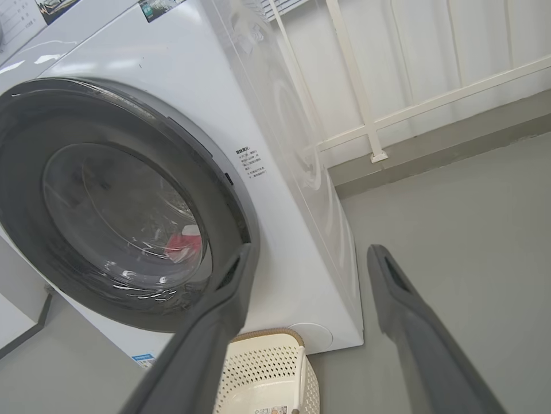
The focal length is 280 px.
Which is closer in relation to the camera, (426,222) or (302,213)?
(302,213)

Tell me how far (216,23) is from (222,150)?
158 mm

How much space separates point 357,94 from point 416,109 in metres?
0.276

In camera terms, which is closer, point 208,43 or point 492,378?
point 208,43

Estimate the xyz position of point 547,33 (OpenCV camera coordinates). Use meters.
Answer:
(1.122, -0.725, 1.064)

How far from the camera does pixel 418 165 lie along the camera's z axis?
3.877 ft

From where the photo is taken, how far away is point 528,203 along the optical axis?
0.751 metres

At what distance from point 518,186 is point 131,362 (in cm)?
141.8

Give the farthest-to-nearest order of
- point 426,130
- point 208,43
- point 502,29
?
point 426,130, point 502,29, point 208,43

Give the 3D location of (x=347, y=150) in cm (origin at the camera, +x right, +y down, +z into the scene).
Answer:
(37.0, -28.9, 145.5)

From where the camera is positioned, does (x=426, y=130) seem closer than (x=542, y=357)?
No

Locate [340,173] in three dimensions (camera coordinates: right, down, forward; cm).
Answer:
(31.9, -16.6, 138.5)

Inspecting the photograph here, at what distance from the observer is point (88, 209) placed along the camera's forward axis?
23.90 inches

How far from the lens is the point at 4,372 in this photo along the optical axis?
4.537ft

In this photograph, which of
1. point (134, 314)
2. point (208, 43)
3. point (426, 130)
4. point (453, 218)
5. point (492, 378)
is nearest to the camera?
point (208, 43)

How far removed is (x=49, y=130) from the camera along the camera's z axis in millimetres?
434

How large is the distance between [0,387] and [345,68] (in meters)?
2.145

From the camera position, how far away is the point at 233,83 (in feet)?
1.265

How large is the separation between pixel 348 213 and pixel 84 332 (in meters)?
1.328

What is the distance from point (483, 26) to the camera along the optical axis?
43.43 inches

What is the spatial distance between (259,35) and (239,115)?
26.3 centimetres

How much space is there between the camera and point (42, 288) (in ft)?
6.155

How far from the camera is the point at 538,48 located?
108.8cm
